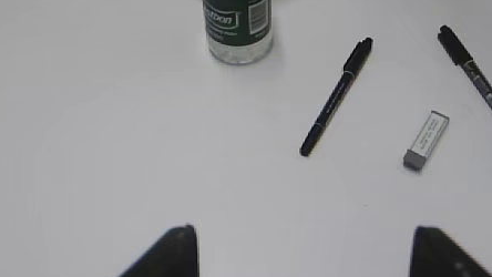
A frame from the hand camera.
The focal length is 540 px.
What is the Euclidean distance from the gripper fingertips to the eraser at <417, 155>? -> 12.2 inches
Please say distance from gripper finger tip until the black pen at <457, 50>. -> 16.2 inches
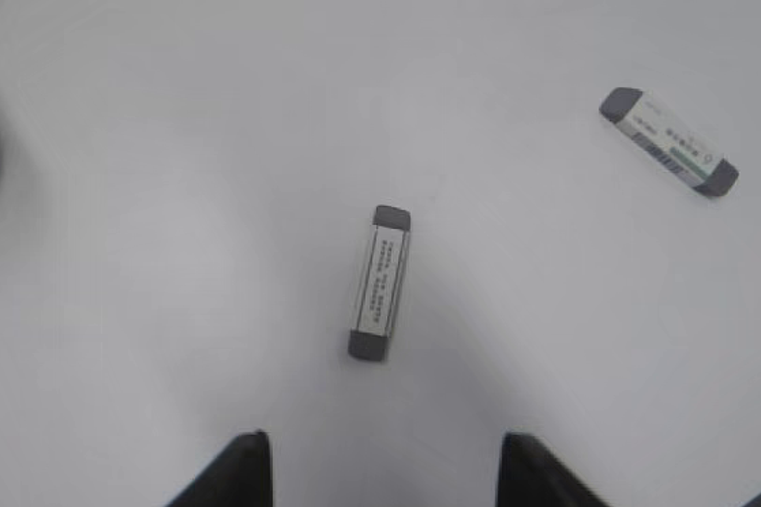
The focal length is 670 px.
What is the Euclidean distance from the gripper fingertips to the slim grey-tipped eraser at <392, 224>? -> 6.7 inches
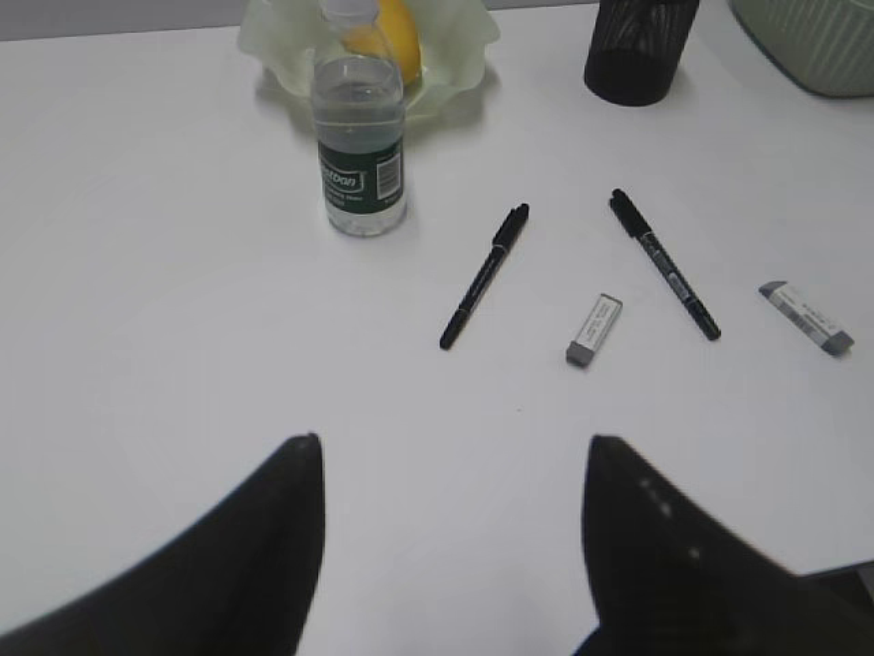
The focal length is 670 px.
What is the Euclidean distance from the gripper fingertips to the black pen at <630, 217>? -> 16.2 inches
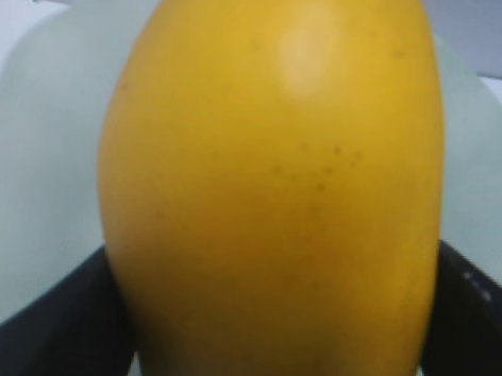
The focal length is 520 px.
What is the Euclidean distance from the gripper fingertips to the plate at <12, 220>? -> 4.7 inches
